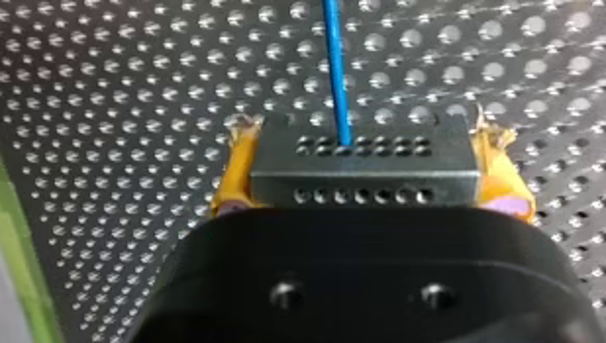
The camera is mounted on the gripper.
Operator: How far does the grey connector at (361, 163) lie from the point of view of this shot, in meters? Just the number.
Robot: 0.119
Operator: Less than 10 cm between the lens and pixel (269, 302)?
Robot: yes
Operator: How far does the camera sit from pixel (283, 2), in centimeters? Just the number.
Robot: 32.8
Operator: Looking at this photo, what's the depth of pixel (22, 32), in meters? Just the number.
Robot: 0.416
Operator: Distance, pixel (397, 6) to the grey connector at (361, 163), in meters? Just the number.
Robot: 0.205
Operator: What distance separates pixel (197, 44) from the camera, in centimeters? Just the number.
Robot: 36.2
